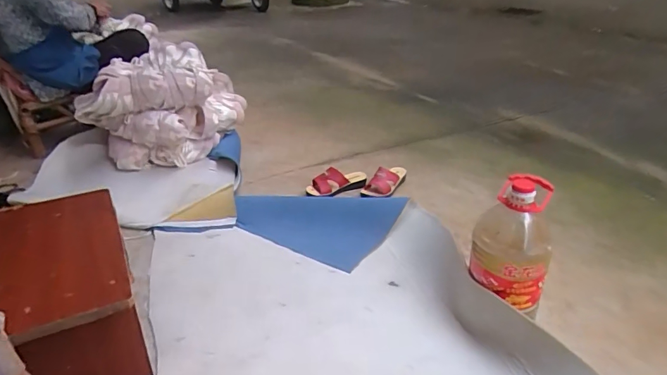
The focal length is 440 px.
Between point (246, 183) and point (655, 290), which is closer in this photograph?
point (655, 290)

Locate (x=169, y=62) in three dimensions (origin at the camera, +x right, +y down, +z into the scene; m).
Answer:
(-0.635, -0.484, 1.707)

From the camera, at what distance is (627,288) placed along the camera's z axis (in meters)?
1.062

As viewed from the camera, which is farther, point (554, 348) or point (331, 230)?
point (331, 230)

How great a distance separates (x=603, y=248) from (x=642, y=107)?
94.2 cm

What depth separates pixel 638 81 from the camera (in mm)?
1796

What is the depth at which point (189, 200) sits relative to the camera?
1.525 m

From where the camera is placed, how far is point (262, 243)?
1254mm

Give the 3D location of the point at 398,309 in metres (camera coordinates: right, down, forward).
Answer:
(0.147, 0.277, 0.997)

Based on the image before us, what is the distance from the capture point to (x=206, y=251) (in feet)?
4.044

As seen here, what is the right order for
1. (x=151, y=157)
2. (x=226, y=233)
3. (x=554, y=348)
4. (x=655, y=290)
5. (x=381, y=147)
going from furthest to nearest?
(x=381, y=147)
(x=151, y=157)
(x=226, y=233)
(x=655, y=290)
(x=554, y=348)

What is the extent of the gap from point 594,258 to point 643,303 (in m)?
0.175

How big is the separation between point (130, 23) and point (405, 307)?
63.44 inches

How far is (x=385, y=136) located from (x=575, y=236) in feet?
2.822

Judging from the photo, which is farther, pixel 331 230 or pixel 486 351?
pixel 331 230

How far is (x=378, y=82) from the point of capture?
2.590 m

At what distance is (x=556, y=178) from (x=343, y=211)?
2.495 feet

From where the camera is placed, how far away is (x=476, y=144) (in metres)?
1.758

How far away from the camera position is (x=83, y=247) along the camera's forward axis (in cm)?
85.9

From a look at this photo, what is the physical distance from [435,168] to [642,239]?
0.663 meters

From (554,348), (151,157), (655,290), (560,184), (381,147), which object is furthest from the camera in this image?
(381,147)

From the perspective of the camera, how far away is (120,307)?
71.4 cm

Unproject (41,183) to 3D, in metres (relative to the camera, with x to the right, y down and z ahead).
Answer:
(-1.119, -0.015, 1.692)
